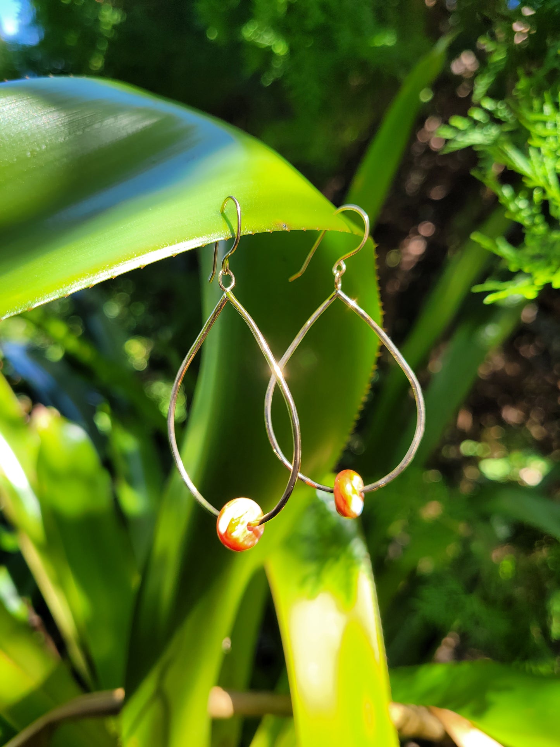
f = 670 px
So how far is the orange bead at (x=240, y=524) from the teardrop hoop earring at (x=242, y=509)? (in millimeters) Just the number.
3
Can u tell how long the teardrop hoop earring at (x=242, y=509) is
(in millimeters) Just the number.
61
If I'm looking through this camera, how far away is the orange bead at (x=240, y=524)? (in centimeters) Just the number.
11.7
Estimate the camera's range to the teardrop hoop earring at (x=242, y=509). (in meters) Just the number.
0.118
